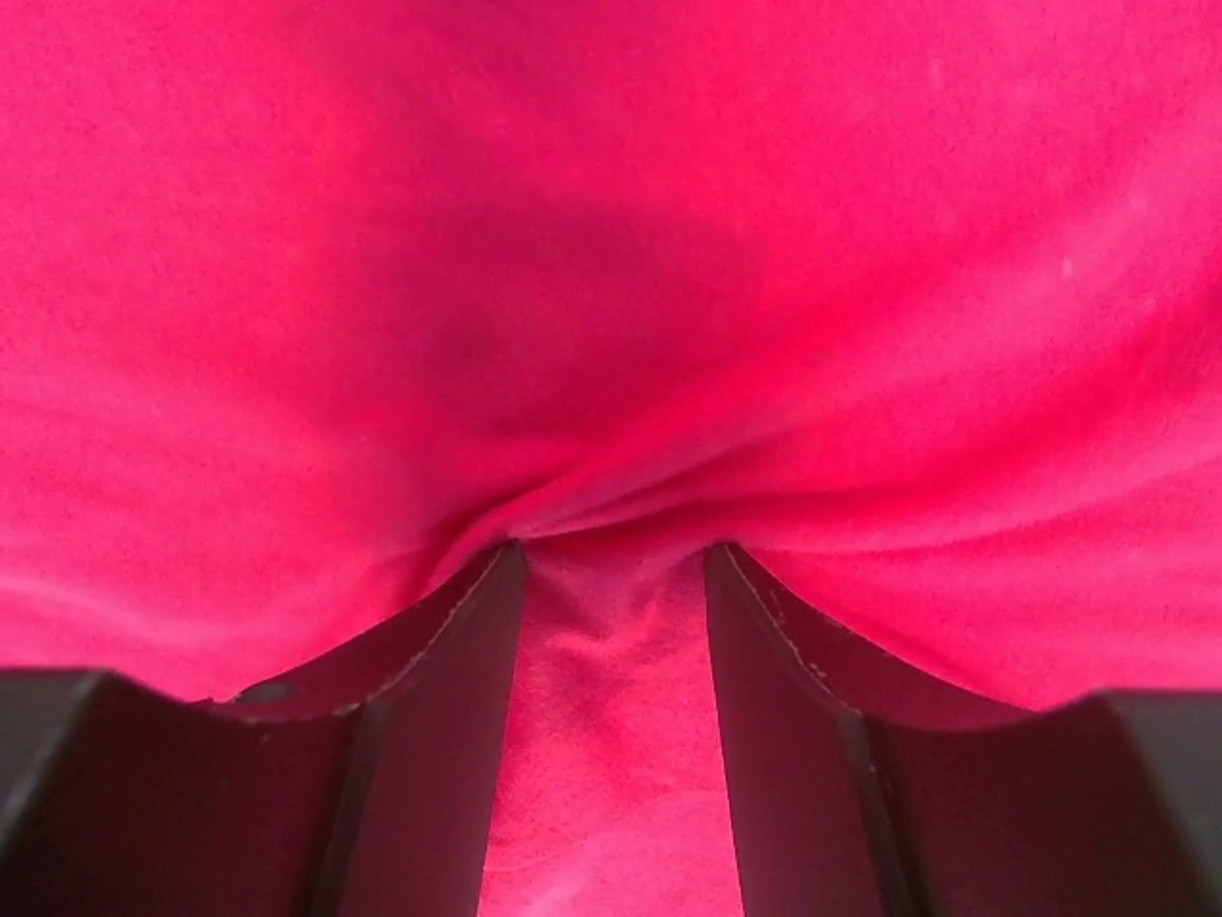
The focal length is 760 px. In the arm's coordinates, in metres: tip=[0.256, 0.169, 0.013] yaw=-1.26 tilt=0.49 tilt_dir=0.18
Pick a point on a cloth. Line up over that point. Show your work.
Cloth: pixel (611, 251)
Going straight down, the gripper lands at: (623, 549)
Gap right in the image ≈ -0.002 m
Gap up in the image ≈ 0.057 m
Image right, in the arm's axes = (cos(yaw), sin(yaw)) = (cos(-1.26), sin(-1.26)) = (0.306, -0.952)
Image up, in the arm's axes = (-sin(yaw), cos(yaw)) = (0.952, 0.306)
Move = gap right * image right + gap up * image up = -0.002 * (0.306, -0.952) + 0.057 * (0.952, 0.306) = (0.054, 0.019) m
Goal = tip + move = (0.256, 0.169) + (0.054, 0.019) = (0.310, 0.188) m
Length of the move = sqrt(0.054^2 + 0.019^2) = 0.057 m
Lined up before moving (within 0.02 m)? 0.057 >= 0.02, so no
